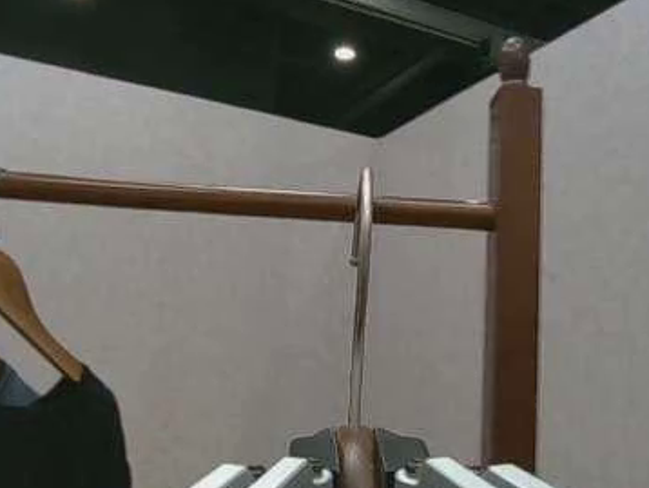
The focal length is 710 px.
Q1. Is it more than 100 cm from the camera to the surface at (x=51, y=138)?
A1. Yes.

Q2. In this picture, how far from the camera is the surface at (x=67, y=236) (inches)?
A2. Its depth is about 89.3 in.

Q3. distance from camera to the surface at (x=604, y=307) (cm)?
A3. Roughly 158.8 cm from the viewpoint.

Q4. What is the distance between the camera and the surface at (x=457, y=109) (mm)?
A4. Approximately 2188 mm.

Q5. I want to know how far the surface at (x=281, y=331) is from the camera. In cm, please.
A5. It's 238.8 cm away.

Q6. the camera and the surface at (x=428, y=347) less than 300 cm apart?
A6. Yes.

